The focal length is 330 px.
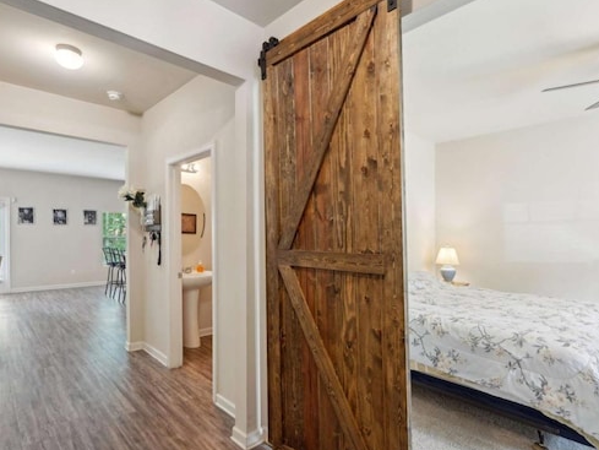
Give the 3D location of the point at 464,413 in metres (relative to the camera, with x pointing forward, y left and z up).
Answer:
(2.74, -1.24, -1.44)

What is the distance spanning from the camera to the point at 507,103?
3904mm

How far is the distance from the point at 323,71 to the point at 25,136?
16.3ft

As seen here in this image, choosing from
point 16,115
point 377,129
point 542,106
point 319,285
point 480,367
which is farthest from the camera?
point 542,106

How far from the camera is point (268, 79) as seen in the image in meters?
2.17

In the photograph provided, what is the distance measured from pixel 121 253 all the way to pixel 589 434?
23.9 feet

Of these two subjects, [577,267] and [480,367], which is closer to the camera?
[480,367]

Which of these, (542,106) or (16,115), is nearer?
(16,115)

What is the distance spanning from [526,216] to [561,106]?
1413mm

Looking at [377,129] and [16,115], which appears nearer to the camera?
[377,129]

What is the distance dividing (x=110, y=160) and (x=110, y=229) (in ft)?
10.6

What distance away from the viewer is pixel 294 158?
2022 mm

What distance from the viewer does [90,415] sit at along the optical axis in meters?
2.40

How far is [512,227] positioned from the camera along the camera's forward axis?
4.85m

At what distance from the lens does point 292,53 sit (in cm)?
202

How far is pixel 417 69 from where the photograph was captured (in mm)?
3052

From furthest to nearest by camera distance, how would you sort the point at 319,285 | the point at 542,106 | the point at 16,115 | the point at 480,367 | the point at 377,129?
the point at 542,106, the point at 16,115, the point at 480,367, the point at 319,285, the point at 377,129

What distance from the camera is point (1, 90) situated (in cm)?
287

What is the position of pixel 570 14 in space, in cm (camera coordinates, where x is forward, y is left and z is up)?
(233, -174, 137)

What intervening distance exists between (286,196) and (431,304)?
2.07m

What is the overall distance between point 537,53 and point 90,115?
4238 millimetres

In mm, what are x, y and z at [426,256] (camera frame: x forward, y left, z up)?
(5375, -1918, -481)

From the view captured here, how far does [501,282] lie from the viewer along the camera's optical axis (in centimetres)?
497
